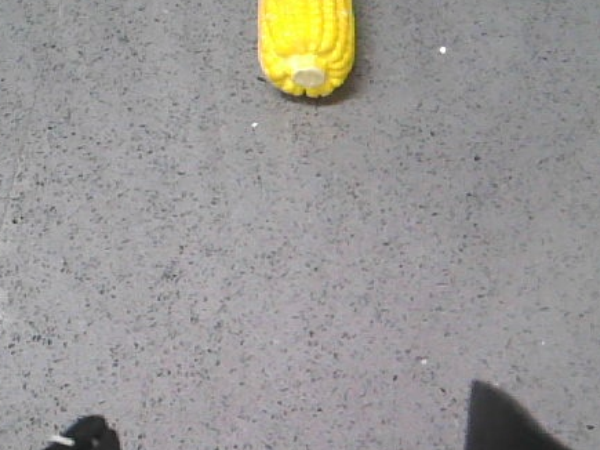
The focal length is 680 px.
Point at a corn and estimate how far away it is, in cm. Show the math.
Position in the image: (305, 3)
Endpoints: (258, 27), (353, 27)
Apparent span = 353 - 258 = 95 px
Actual span ~ 5.0 cm
Depth = focal length * actual span / apparent span = 680 * 5.0 / 95 = 35.8 cm
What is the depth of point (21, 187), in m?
0.342
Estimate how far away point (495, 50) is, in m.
0.394
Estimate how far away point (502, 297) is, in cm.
31.2
